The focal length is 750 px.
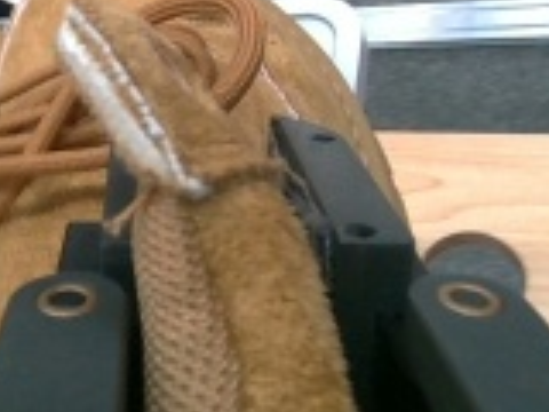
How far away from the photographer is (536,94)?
1161 mm

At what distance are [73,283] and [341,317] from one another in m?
0.028

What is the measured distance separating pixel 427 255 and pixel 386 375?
1.086 ft

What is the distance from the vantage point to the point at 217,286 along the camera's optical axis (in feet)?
0.243

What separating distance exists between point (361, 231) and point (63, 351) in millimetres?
35

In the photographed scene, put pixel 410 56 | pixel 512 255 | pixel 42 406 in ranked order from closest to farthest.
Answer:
1. pixel 42 406
2. pixel 512 255
3. pixel 410 56

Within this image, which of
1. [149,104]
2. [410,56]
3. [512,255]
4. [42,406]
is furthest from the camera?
[410,56]

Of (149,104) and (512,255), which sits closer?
(149,104)

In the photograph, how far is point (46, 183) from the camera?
0.534ft

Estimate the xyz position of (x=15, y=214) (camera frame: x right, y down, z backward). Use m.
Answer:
(-0.058, 0.002, -0.162)

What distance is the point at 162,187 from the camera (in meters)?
0.082

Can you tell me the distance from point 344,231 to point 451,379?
0.020m

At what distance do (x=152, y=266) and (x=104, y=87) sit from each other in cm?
2.6

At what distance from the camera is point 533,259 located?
1.283 feet

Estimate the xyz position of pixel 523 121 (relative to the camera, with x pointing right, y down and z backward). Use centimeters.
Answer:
(35.7, -12.6, -115.0)

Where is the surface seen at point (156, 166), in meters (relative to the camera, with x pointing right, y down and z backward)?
(-0.013, -0.004, -0.082)

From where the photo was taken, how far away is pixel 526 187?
41.0 cm

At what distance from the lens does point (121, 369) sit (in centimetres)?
6.5

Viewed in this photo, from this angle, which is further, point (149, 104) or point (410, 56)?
point (410, 56)

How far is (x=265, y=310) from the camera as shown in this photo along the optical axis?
7.3 cm

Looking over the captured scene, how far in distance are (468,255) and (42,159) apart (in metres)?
0.284

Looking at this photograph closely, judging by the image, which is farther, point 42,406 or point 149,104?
point 149,104

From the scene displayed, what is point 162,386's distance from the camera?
6.9 cm
